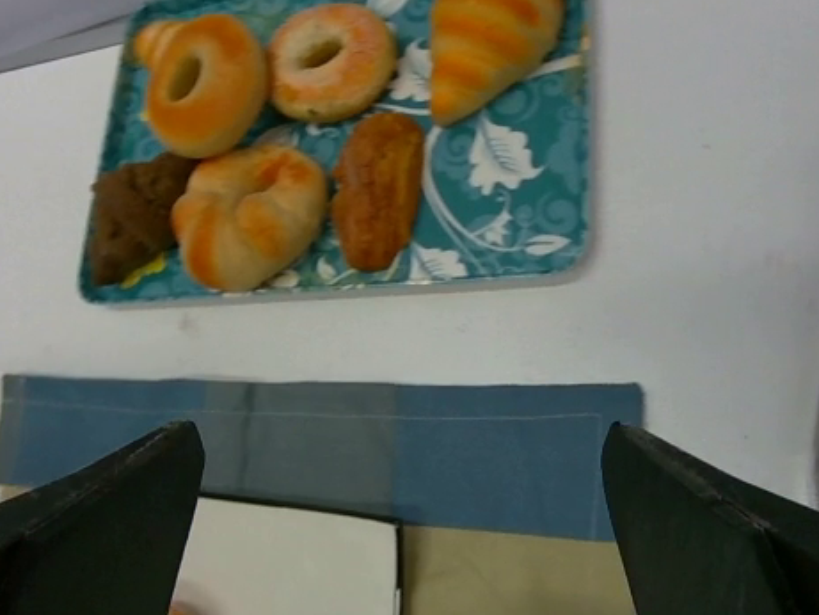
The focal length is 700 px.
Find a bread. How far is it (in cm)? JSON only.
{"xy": [377, 173], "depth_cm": 42.9}
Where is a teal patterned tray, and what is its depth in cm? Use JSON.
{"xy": [503, 212], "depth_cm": 42.2}
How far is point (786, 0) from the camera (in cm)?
39.4
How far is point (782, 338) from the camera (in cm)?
35.0
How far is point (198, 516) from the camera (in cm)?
43.6
